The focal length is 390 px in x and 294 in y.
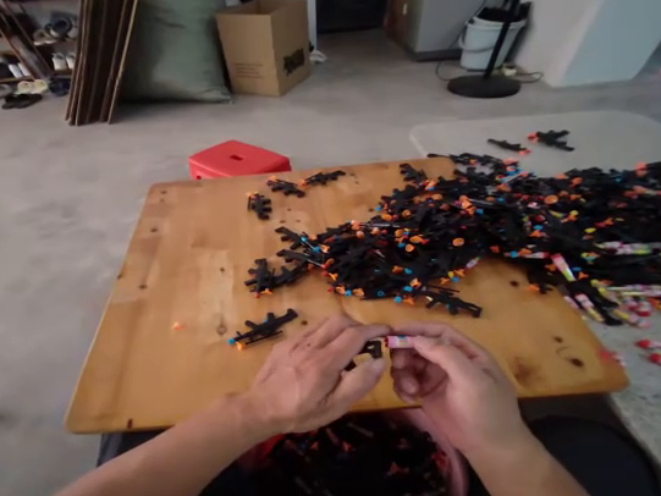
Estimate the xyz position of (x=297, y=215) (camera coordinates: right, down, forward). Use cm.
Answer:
(-6.8, -8.3, 75.4)

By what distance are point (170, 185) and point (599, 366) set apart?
0.878 meters

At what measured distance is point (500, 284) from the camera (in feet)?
1.977

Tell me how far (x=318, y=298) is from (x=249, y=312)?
0.347ft

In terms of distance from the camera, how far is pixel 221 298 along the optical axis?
0.583 metres

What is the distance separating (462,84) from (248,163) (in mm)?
2099

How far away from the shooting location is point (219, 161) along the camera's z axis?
1.253 meters

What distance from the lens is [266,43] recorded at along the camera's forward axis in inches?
91.41

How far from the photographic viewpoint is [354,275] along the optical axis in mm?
593

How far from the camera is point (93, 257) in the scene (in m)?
1.311

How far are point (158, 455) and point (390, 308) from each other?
0.372 metres

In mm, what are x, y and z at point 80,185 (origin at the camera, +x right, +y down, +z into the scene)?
(-1151, -377, 1705)

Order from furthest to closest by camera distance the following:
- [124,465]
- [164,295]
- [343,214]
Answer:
[343,214]
[164,295]
[124,465]

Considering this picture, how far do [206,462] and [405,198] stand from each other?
0.626m

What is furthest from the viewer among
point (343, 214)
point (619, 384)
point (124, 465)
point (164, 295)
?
point (343, 214)

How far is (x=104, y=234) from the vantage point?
141.0 cm

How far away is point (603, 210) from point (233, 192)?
0.658 meters

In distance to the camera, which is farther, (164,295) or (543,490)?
(164,295)

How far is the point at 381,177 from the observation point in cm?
85.1

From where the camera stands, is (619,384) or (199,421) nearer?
(199,421)

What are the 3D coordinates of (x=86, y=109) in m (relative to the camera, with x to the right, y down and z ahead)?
(-1.485, -1.110, 2.300)

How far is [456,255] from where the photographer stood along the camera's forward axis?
588 millimetres
